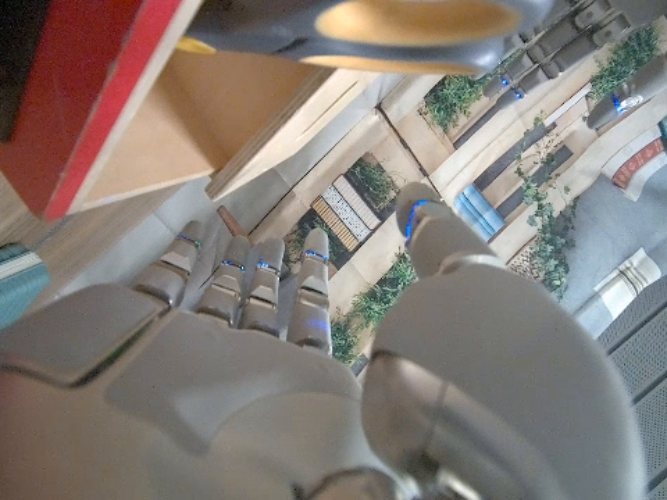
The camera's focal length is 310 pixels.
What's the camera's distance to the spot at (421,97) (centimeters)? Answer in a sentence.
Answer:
The range from the camera to the spot at (421,97) is 67.4 cm.
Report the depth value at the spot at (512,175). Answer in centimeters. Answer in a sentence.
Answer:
The spot at (512,175) lies at roughly 74.6 cm from the camera.
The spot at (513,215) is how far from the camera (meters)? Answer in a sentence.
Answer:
The spot at (513,215) appears at a camera distance of 0.746 m.
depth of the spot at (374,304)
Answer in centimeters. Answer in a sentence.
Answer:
The range from the camera to the spot at (374,304) is 67.2 cm.
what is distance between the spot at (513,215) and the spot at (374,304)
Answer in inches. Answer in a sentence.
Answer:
The Euclidean distance from the spot at (513,215) to the spot at (374,304) measures 14.8 in.
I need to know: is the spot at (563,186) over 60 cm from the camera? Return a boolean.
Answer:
True
